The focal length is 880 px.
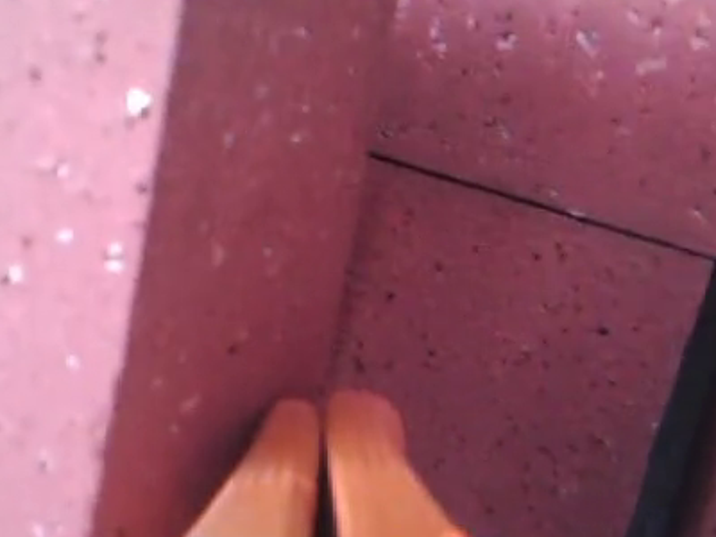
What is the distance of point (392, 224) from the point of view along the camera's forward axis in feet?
0.609

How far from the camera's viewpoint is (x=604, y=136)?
17.1 centimetres

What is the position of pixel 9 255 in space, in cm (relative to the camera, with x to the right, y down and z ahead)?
(-3.7, -0.1, 9.3)

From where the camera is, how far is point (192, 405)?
105 mm

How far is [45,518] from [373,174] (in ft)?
0.348

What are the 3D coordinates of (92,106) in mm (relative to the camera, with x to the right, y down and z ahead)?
(-27, -16, 88)

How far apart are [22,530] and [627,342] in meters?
0.118

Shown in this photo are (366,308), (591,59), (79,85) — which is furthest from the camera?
(366,308)

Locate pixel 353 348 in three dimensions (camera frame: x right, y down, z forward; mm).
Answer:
(-1, 17, 192)

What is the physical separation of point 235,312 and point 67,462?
0.084ft

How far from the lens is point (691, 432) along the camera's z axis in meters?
0.176

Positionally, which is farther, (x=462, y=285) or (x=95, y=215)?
(x=462, y=285)

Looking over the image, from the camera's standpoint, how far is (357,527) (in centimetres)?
8.5

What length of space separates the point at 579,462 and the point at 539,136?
6.6 cm

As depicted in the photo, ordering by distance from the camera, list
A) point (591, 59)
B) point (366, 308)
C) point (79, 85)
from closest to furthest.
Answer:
point (79, 85) < point (591, 59) < point (366, 308)

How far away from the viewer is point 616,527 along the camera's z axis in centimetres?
18.0

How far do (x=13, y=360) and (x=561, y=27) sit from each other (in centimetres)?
12.1

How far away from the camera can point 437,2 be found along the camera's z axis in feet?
0.578

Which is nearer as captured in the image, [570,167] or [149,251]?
[149,251]

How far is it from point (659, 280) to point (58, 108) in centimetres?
12.3

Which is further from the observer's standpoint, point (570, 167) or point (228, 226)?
point (570, 167)

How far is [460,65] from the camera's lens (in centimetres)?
17.7

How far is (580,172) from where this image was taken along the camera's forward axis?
17.3 cm
